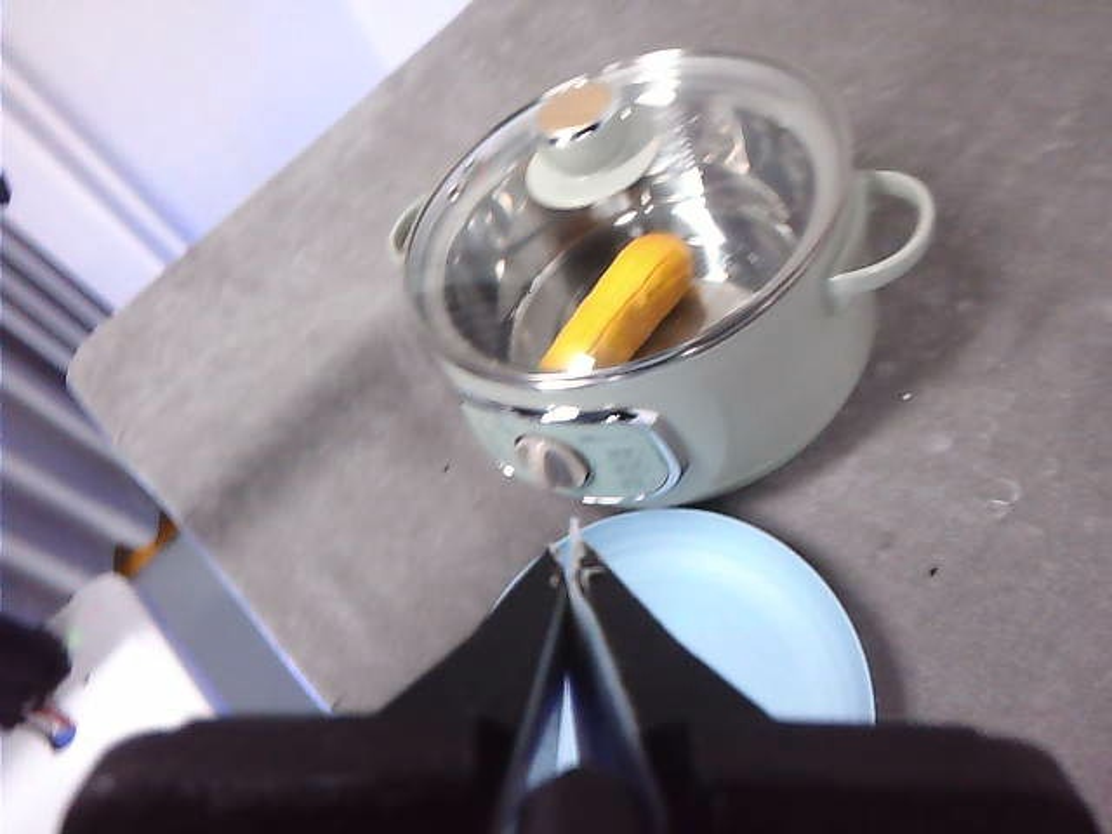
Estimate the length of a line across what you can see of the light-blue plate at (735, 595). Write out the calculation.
Physical size ≈ 15.1 cm
Opposite edges: (631, 512), (872, 705)
Size in the image = sqrt((872 - 631)^2 + (705 - 512)^2) = 309 px
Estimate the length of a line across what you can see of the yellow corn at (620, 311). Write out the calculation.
Physical size ≈ 4.2 cm
Opposite edges: (592, 290), (650, 334)
Size in the image = sqrt((650 - 592)^2 + (334 - 290)^2) = 73 px
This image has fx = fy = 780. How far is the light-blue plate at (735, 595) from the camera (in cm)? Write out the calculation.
Distance from the camera = focal length * physical size / size in the image = 780 * 15.1 / 309 = 38.1 cm
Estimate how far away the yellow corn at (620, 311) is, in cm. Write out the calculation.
Distance from the camera = focal length * physical size / size in the image = 780 * 4.2 / 73 = 44.9 cm
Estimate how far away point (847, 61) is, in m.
0.62
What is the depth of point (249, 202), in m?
0.84
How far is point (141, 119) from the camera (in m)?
1.29
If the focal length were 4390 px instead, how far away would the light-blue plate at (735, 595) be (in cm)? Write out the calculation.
Distance from the camera = focal length * physical size / size in the image = 4390 * 15.1 / 309 = 214.5 cm
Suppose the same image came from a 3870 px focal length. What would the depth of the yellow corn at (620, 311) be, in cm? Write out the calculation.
Distance from the camera = focal length * physical size / size in the image = 3870 * 4.2 / 73 = 222.7 cm
